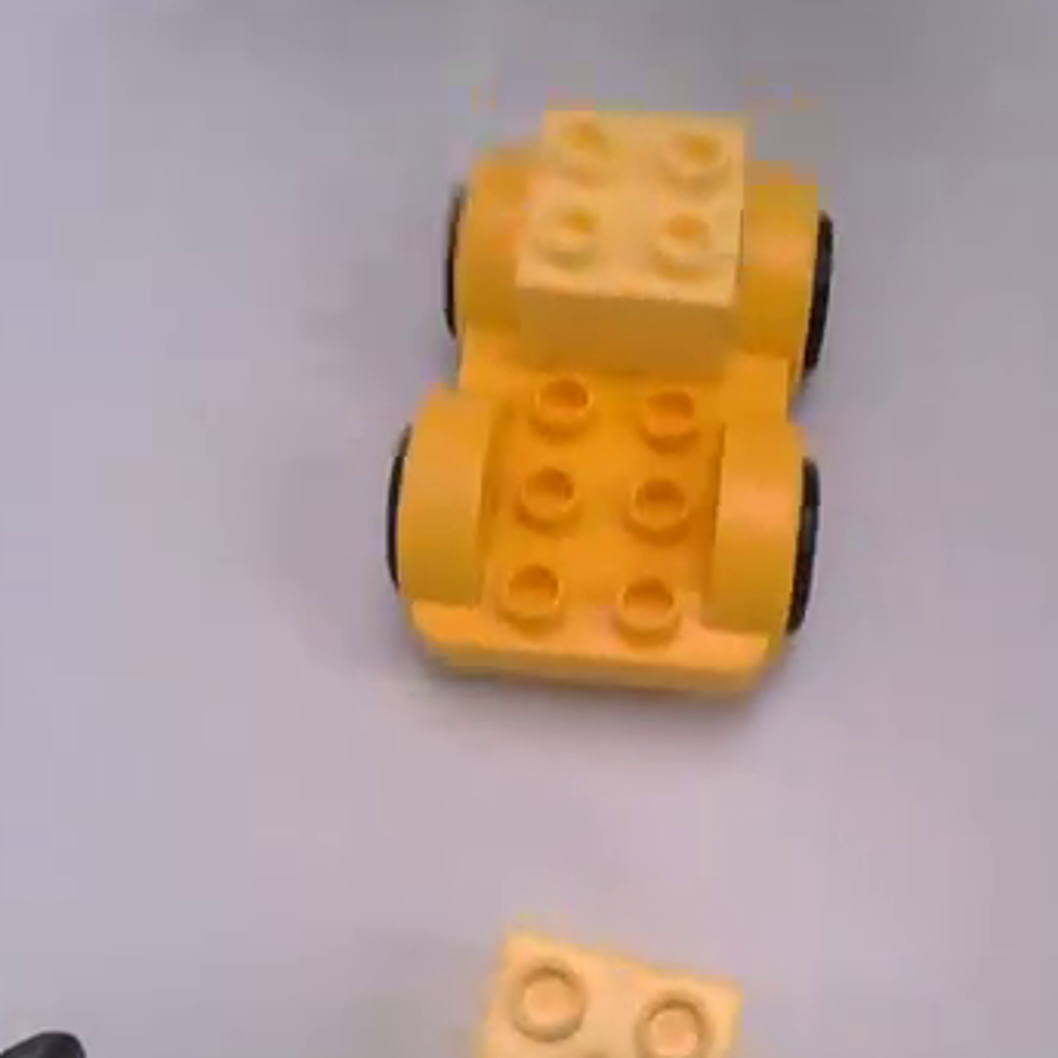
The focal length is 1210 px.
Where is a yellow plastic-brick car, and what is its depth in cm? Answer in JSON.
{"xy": [599, 516], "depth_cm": 17.4}
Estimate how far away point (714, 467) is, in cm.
17.7
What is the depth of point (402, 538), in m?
0.17
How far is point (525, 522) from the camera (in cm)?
17.2
